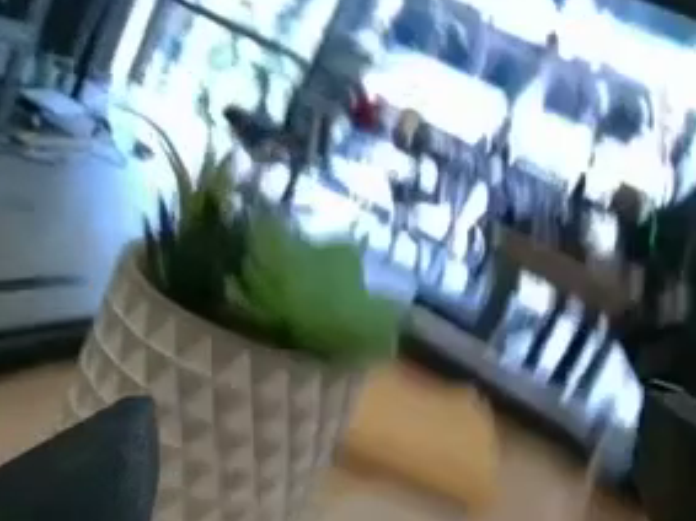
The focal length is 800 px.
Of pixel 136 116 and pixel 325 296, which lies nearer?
pixel 325 296

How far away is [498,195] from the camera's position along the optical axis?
3642 millimetres

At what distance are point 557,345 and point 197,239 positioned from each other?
8.752 feet

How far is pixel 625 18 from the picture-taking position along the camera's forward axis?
3471mm

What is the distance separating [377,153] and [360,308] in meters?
3.495

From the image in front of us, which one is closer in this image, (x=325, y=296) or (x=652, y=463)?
(x=652, y=463)

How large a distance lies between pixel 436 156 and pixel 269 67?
94.4 centimetres

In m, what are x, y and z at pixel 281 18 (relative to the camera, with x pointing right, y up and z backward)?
(-0.330, 1.180, -3.918)

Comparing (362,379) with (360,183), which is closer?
(362,379)

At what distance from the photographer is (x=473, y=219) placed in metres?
3.678

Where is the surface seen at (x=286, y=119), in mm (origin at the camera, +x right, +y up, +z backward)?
(-307, 690, -3925)

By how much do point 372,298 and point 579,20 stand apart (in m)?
3.470

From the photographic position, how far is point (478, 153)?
12.035 ft

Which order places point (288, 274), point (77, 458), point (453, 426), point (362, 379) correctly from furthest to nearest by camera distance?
point (453, 426) > point (362, 379) > point (288, 274) > point (77, 458)

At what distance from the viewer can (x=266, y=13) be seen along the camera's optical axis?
3.936 m

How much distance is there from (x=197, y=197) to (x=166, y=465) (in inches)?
4.68

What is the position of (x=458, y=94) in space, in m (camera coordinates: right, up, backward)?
(0.500, 0.756, -3.695)

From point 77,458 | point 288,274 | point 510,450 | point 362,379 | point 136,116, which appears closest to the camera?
point 77,458

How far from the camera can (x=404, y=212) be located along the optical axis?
3.773 metres

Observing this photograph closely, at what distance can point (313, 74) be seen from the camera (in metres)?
3.880

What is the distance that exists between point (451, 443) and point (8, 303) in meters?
2.138

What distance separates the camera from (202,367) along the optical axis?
0.321 metres

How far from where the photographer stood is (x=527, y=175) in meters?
3.606
